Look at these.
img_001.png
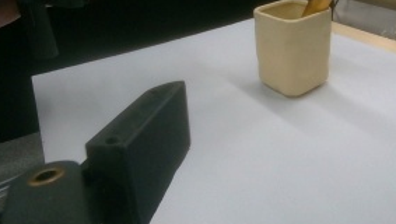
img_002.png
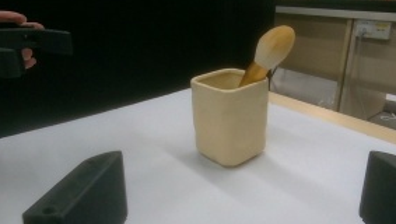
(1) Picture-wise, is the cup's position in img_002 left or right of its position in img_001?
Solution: Left.
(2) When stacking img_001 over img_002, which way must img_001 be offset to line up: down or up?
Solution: Down.
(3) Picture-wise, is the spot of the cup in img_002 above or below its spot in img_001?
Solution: Below.
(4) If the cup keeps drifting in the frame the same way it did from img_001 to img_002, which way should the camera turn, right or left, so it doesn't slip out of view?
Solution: Left.
